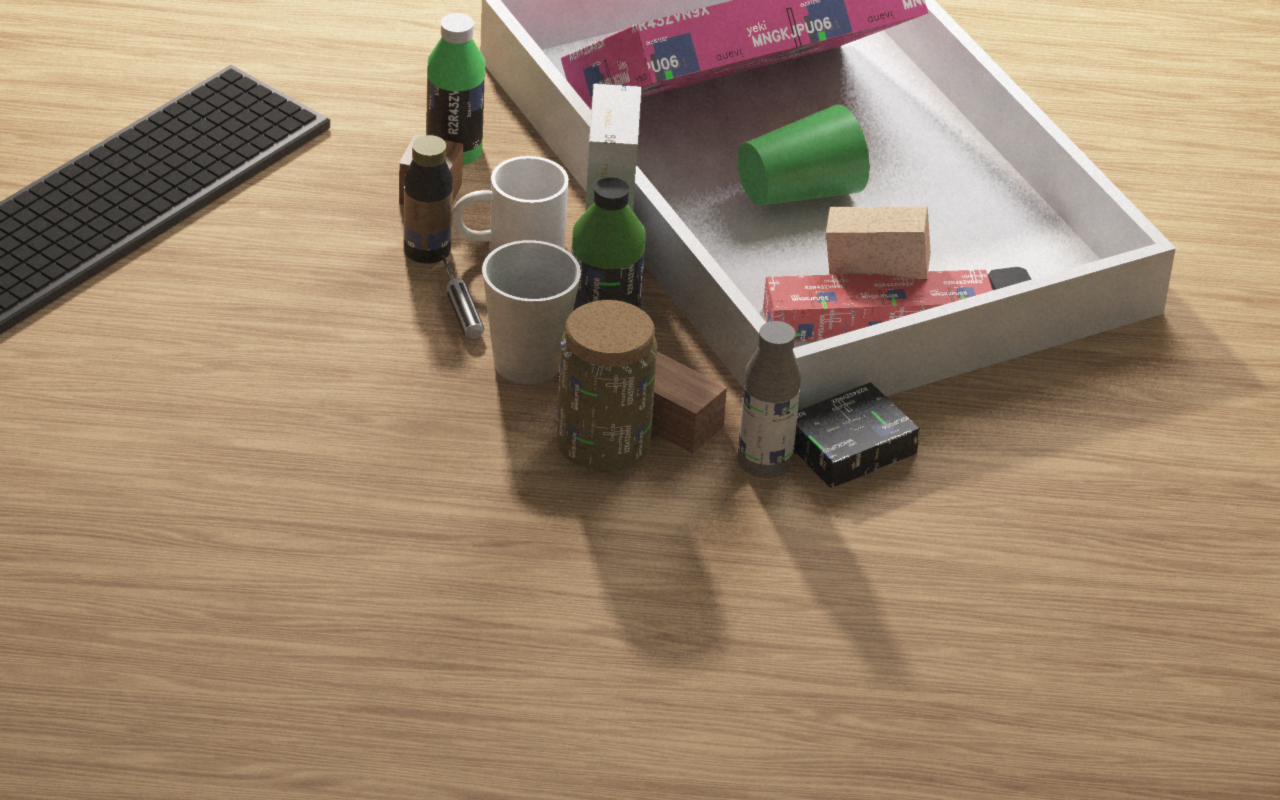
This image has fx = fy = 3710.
What does the jar at column 606, row 386 measure across in centimeters? Round it. Say it as you would aloud.
eight centimetres
Please, the length of the jar at column 606, row 386 in centimeters? Round it. Say it as you would aloud.
fifteen centimetres
